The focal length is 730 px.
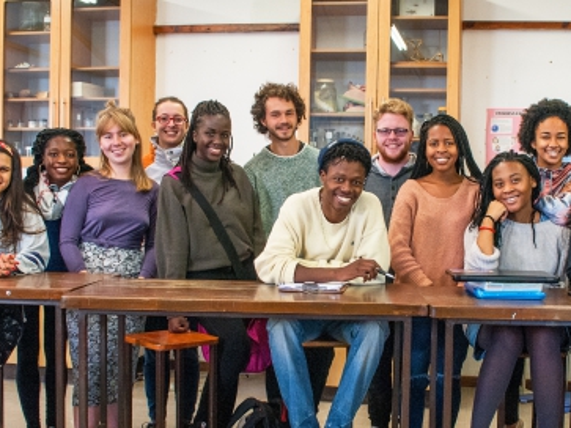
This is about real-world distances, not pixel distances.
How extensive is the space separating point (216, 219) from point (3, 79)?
8.76ft

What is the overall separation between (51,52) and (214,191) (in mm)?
2371

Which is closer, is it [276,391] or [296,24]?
[276,391]

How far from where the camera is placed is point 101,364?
2354 mm

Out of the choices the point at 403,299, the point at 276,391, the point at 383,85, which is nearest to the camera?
the point at 403,299

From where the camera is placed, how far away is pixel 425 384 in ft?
7.84

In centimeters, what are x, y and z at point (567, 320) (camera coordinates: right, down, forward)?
(76, 29, 191)

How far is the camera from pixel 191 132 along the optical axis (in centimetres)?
268

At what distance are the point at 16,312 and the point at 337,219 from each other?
1.22 m

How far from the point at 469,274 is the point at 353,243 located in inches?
17.9

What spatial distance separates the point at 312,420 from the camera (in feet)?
7.20

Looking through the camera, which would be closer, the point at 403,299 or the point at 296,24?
the point at 403,299

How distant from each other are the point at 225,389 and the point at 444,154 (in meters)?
1.11

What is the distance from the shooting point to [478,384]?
2164mm

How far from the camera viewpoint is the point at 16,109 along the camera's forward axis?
183 inches

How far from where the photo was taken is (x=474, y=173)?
263 cm

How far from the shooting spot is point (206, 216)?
8.50 feet

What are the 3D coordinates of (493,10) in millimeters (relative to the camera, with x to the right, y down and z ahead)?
(1237, -1215, 4240)

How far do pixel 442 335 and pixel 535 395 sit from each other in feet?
1.27

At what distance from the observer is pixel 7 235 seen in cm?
271

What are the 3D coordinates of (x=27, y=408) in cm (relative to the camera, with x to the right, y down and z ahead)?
(-97, 74, 285)

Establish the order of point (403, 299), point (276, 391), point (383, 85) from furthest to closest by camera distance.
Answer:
point (383, 85) → point (276, 391) → point (403, 299)

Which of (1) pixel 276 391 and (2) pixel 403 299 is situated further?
(1) pixel 276 391
